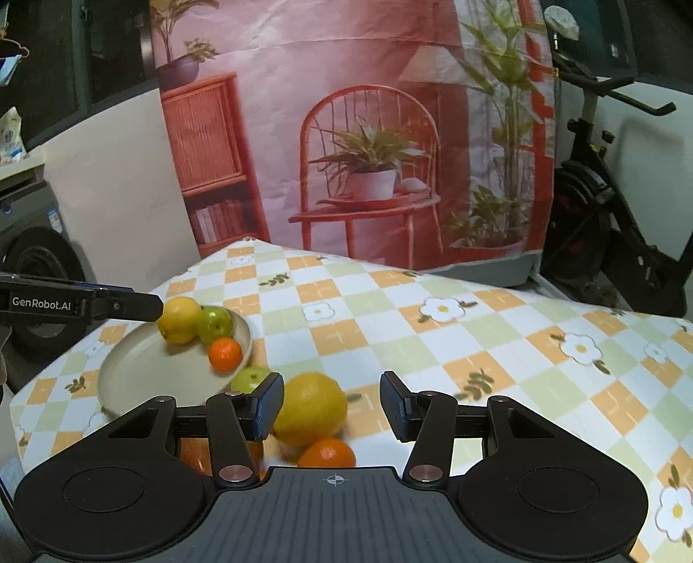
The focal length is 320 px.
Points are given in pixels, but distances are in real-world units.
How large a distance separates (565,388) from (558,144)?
116.6 cm

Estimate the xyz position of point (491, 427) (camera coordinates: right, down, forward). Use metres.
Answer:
(0.042, 0.033, 0.073)

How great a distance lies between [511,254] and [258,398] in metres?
1.217

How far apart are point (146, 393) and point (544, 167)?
4.188 feet

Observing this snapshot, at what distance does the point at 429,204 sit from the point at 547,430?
0.960m

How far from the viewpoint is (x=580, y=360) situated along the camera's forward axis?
0.873 ft

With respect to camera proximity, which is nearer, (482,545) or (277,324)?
(482,545)

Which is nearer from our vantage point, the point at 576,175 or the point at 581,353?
the point at 581,353

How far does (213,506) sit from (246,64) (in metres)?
0.884

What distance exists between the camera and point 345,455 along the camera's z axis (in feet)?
0.675

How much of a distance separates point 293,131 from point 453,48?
545 mm

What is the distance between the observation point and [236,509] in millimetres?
49

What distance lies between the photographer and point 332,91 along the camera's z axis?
2.334 ft

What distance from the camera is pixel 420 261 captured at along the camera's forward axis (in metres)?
1.024

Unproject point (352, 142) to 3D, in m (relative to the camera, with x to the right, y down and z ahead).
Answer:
(0.056, -0.431, 0.796)

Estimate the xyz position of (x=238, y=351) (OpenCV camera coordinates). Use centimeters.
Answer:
(-9.7, 5.1, 32.4)

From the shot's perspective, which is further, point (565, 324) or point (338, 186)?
point (338, 186)

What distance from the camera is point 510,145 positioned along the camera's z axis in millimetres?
856

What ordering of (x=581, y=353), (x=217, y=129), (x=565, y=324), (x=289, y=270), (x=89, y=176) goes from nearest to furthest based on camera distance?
(x=581, y=353)
(x=565, y=324)
(x=289, y=270)
(x=217, y=129)
(x=89, y=176)

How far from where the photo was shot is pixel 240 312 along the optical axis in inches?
17.09

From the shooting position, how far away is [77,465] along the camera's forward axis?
47 millimetres

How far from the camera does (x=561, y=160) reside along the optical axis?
36.80 inches

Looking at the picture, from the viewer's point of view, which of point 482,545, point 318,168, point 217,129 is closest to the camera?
point 482,545
